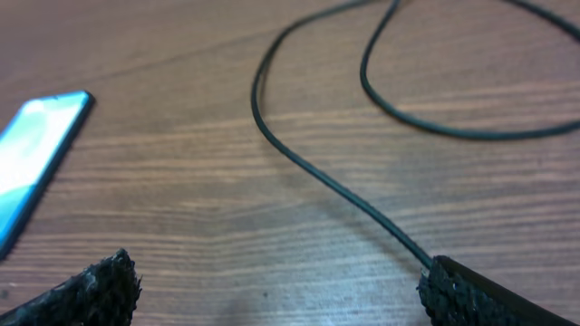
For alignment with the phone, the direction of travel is left.
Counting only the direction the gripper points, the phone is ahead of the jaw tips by 17 centimetres.
